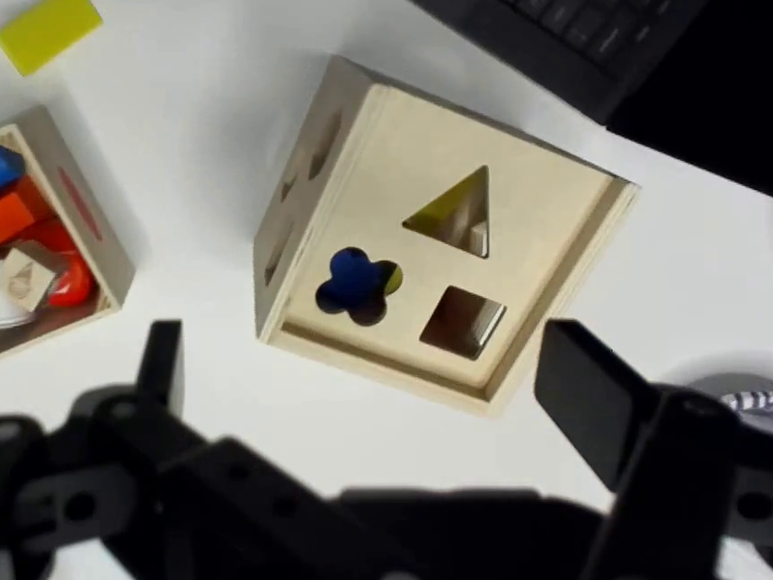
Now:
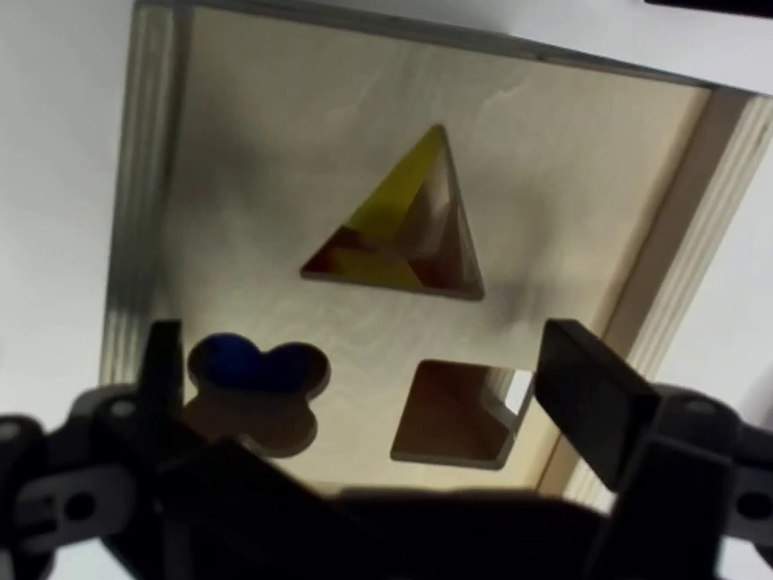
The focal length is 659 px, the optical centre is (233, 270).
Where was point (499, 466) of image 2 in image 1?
[474, 359]
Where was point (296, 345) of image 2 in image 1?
[388, 262]
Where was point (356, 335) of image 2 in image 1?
[420, 264]
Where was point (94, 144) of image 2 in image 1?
[258, 139]
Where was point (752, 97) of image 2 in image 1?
[628, 183]
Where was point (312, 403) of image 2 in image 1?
[387, 297]
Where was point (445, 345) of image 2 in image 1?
[463, 279]
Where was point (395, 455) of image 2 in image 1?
[421, 339]
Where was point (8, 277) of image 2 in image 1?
[175, 212]
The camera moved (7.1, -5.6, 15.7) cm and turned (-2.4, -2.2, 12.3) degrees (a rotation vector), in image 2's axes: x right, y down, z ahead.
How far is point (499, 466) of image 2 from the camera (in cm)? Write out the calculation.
Same point in image 1: (474, 359)
Lens distortion: small
With the camera's turn undone = (474, 359) rotated by (2.4, 2.2, -12.3) degrees = (513, 276)
Parallax in y = 276 - 466 = -190 px
Pixels from centre = 276 - 270 = 6 px
Depth = (focal length * move down - pixels from centre * move ahead) / parallax = (659 * (-5.6) - 6 * 15.7) / (-190) = (-3690.4 - 94.2) / (-190) = -3784.6 / (-190) = 19.9 cm
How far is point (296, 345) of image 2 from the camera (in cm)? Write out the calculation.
Same point in image 1: (388, 262)
Lens distortion: small
With the camera's turn undone = (388, 262) rotated by (2.4, 2.2, -12.3) degrees = (407, 198)
Parallax in y = 198 - 345 = -147 px
Pixels from centre = 198 - 270 = -72 px
Depth = (focal length * move down - pixels from centre * move ahead) / parallax = (659 * (-5.6) - (-72) * 15.7) / (-147) = (-3690.4 - (-1130.4)) / (-147) = -2560 / (-147) = 17.4 cm
